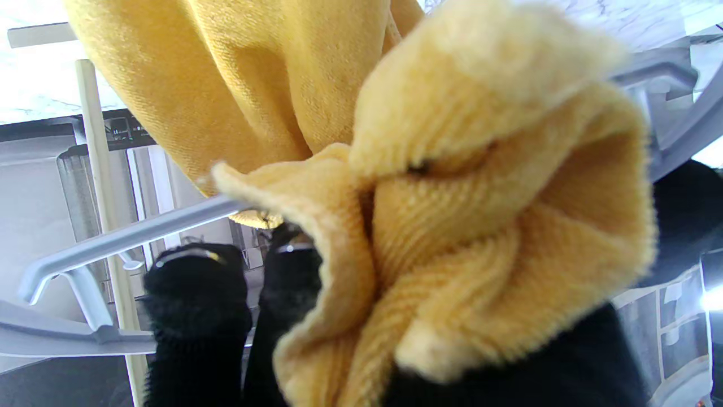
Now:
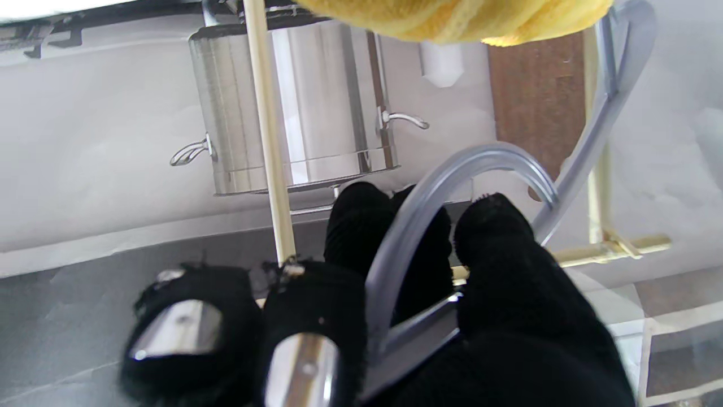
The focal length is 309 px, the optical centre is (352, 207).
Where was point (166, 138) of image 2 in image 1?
[28, 255]
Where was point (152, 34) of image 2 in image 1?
[15, 155]
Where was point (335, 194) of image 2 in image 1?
hidden
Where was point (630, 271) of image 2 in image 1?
hidden
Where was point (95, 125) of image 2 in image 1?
out of view
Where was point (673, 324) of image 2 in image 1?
hidden
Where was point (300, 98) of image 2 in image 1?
[178, 205]
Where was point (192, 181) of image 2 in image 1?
[59, 296]
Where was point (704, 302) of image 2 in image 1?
hidden
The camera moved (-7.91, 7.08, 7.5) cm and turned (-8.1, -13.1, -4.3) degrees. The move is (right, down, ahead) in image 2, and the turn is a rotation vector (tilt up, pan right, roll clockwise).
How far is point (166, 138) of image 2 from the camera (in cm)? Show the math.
Match in image 1: (28, 255)
Lens distortion: too large to triangulate
Depth ≈ 44.7 cm
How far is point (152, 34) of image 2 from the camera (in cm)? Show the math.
Match in image 1: (15, 155)
Lens distortion: too large to triangulate
Depth ≈ 42.4 cm
